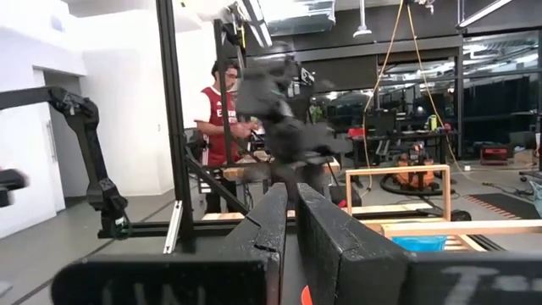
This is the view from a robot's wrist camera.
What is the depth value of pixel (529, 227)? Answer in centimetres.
I'd estimate 32.4 centimetres.
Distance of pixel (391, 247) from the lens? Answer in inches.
It's about 2.4 inches away.
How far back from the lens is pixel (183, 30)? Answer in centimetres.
Its depth is about 410.6 centimetres.
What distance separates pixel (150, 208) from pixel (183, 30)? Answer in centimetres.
roughly 261.5 centimetres
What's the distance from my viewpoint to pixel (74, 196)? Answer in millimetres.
4257 millimetres, roughly.
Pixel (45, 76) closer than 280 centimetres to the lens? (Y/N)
N.
